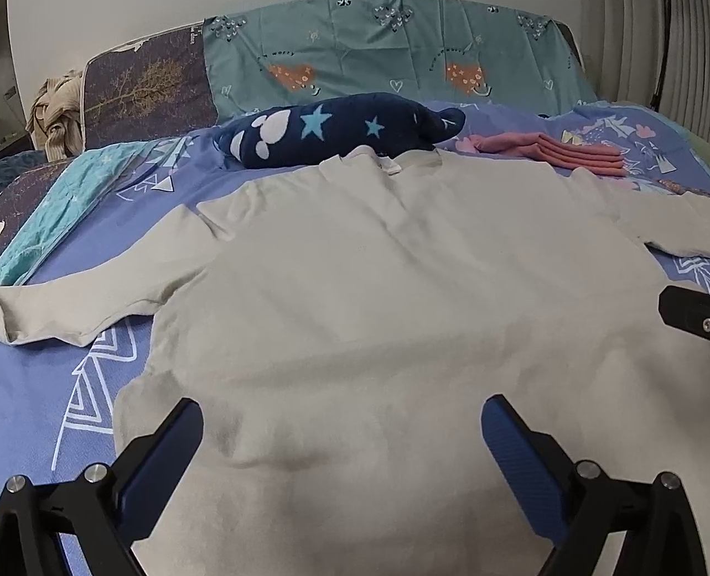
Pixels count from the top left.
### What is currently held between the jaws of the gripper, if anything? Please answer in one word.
Nothing

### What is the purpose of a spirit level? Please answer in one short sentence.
A spirit level is used to check whether a surface is horizontal or vertical.

### Tell me how far into the scene the shirt seen at 377,287 sits, measured from the camera. In cm, please. No need to be exact.
23

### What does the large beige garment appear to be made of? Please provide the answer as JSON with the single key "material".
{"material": "fabric"}

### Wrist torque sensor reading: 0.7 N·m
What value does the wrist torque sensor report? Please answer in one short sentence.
The wrist torque sensor reports 0.7 N·m.

### Which is the more distant of the point at 370,54 and the point at 333,267?
point at 370,54

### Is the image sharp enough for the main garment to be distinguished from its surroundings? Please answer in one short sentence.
Yes, the image is sharp enough for the garment to be clearly distinguished.

